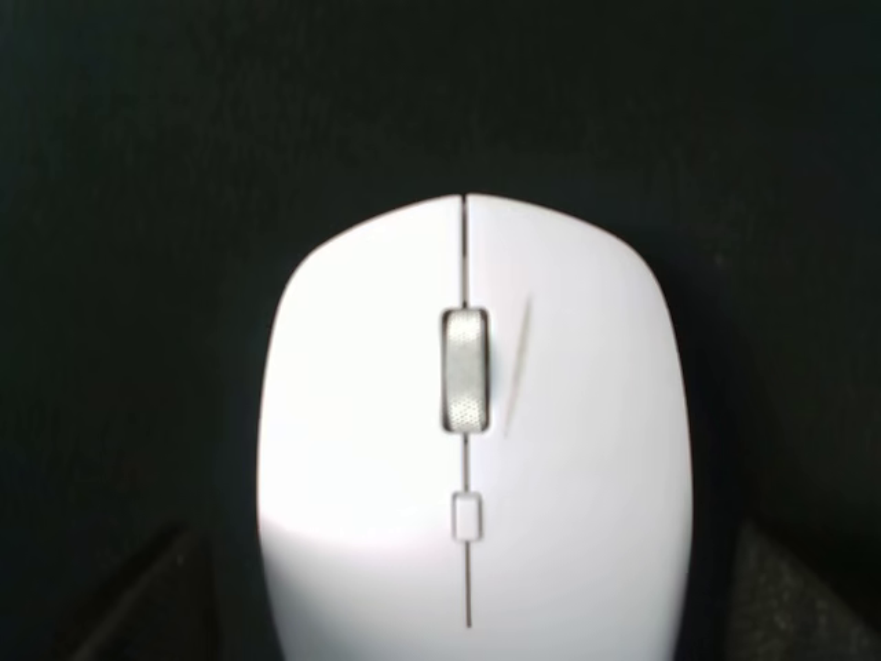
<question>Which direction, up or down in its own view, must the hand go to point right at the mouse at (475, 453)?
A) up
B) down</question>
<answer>A)</answer>
